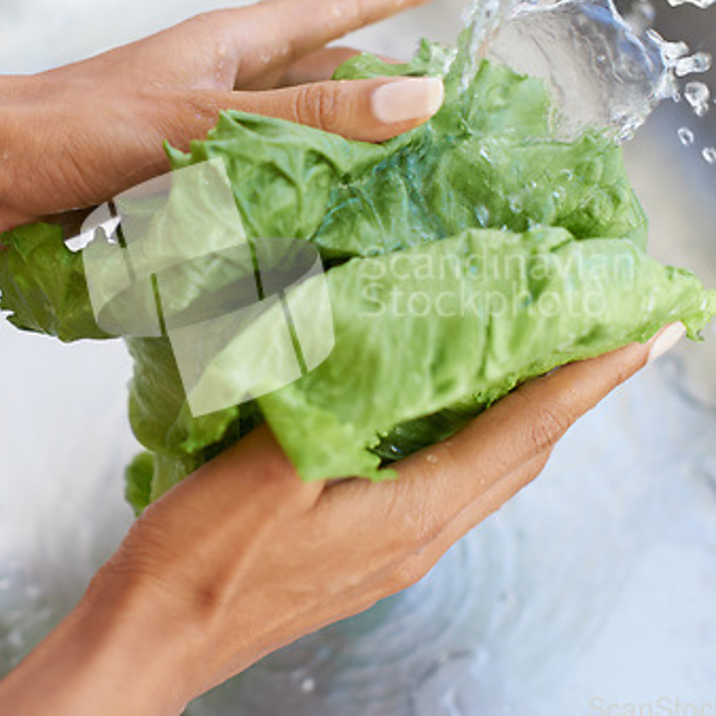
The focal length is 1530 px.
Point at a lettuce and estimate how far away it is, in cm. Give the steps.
Pixel: (399, 278)
Opposite edges: (18, 323), (640, 215)
Size in the image = √((640 − 18)² + (323 − 215)²) = 631 px
True size ≈ 19.0 cm
Depth = focal length × true size ÷ size in the image = 1530 × 19.0 ÷ 631 = 46.1 cm
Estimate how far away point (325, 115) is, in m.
0.49
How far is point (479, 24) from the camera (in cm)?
51.1
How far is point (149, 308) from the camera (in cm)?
46.5
